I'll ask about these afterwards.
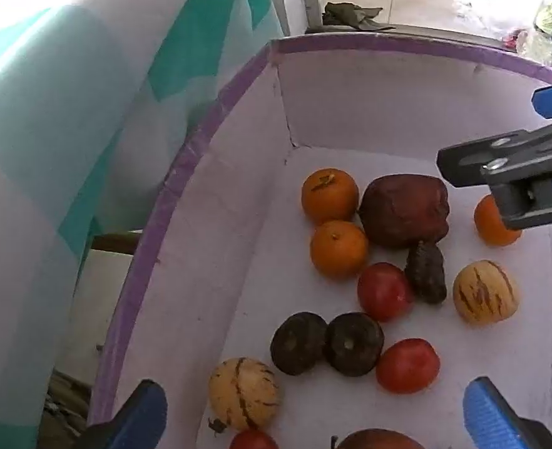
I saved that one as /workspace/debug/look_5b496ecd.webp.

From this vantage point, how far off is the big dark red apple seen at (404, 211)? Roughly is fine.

246 mm

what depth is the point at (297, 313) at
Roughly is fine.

247 mm

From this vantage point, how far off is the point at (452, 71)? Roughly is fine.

252 mm

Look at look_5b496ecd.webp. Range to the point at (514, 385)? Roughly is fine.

206 mm

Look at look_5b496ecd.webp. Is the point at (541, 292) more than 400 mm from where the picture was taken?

no

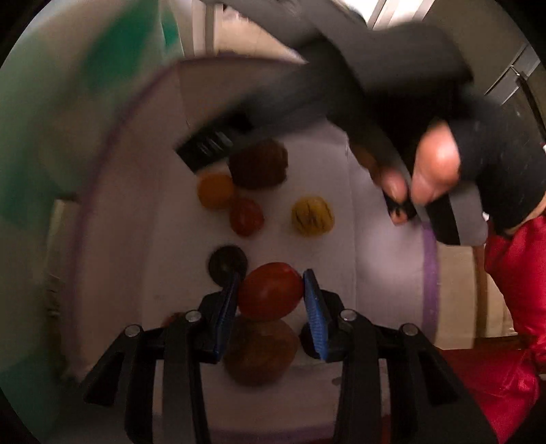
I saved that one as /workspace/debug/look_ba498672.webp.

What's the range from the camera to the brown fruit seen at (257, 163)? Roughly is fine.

193 mm

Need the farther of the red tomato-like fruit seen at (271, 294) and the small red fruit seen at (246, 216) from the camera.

the small red fruit

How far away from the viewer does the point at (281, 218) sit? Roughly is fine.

230 mm

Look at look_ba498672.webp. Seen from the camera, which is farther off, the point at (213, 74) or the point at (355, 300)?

the point at (355, 300)

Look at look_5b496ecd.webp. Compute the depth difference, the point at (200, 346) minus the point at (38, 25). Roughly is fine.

147 mm

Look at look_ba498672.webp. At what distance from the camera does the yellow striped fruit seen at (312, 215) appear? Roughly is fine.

200 mm

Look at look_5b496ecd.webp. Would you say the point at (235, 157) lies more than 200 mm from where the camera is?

yes

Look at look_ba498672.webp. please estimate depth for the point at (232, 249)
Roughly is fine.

195 mm

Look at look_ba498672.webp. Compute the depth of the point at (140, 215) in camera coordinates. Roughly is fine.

169 mm

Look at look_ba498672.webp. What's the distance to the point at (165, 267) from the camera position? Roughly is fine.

193 mm

